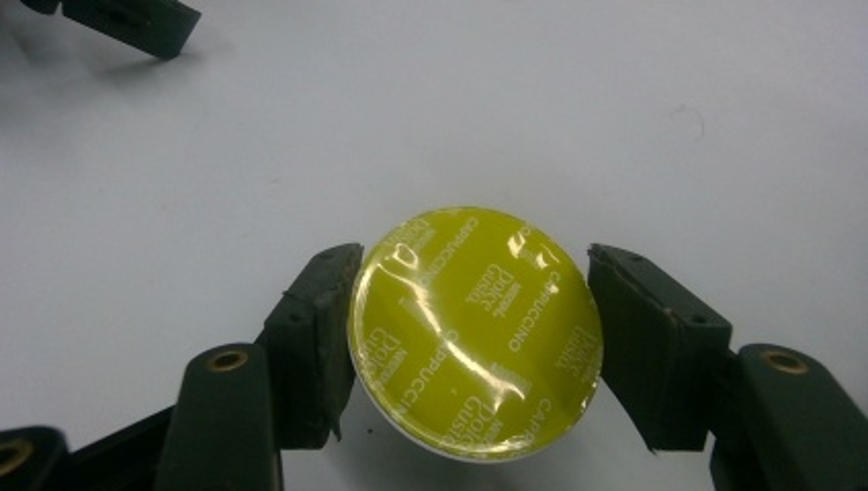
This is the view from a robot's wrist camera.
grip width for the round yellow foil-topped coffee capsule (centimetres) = 4.9
